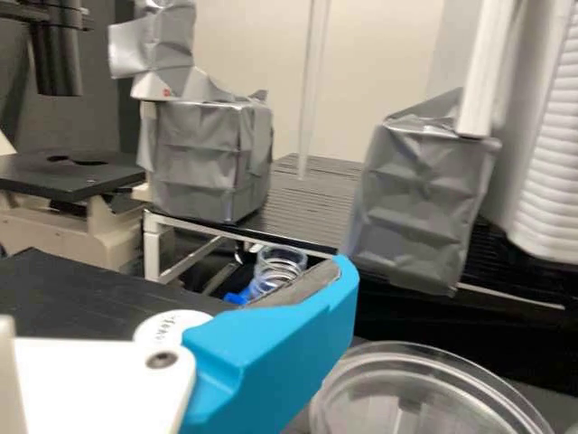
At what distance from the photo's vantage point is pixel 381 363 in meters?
0.20

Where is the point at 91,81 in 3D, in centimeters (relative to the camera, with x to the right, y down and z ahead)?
(-53.3, -36.8, 107.9)

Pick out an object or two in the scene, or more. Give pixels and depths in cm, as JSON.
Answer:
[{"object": "bottle", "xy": [281, 266], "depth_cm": 27.6}, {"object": "cap", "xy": [172, 328], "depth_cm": 18.3}]

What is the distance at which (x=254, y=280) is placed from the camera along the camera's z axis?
27.8 cm

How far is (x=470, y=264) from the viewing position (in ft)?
1.14

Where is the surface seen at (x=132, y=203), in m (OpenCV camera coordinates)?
(-0.191, -0.017, 0.484)

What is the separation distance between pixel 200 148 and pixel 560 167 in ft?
0.92

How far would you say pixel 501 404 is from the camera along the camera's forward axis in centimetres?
17.8

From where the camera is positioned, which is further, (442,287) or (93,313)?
(442,287)

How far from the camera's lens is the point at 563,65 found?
253 millimetres

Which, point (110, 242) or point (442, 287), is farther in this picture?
point (110, 242)

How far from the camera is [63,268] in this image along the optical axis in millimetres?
282

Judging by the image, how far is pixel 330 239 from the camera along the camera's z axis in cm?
37.8

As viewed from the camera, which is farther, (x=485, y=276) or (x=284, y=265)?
(x=485, y=276)

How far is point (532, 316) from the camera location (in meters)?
0.55

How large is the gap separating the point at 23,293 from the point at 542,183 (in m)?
0.34

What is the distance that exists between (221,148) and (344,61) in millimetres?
546

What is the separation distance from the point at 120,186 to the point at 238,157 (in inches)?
5.94
